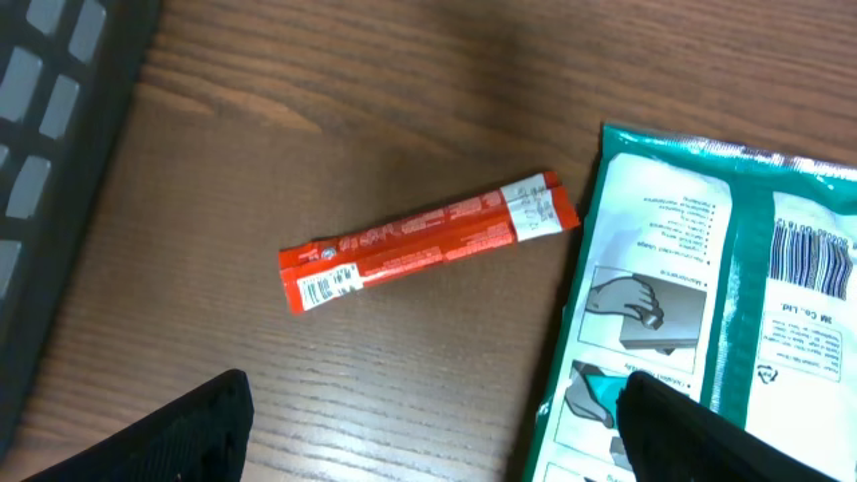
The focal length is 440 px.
I need to center on the red stick pack seen at (331, 267). Shift left or right?
left
Quick sanity check: is the green-and-white pack seen at (713, 300) closer than 30 cm to the end effector tips? True or false?
true
How much further along its pointing direction must the tool tip go to reach the level of the red stick pack seen at (331, 267)? [centimeters] Digits only.
12.9
